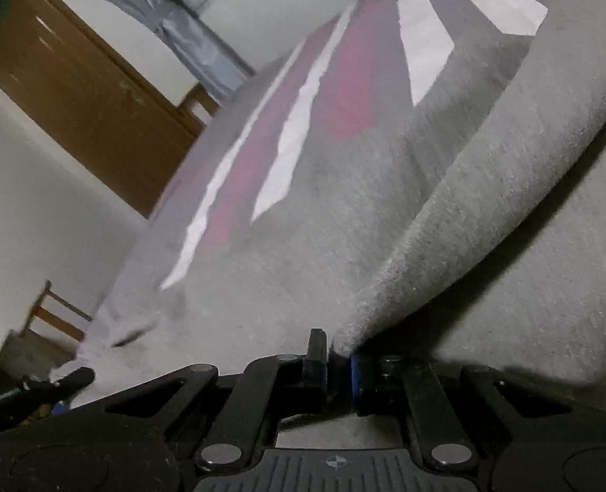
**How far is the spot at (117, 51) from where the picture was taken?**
173.2 cm

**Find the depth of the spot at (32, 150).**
206.1 cm

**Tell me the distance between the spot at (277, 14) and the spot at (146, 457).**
185.4 cm

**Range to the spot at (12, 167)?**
191.7 cm

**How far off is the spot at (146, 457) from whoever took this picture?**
5.4 cm

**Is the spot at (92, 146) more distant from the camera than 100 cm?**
Yes

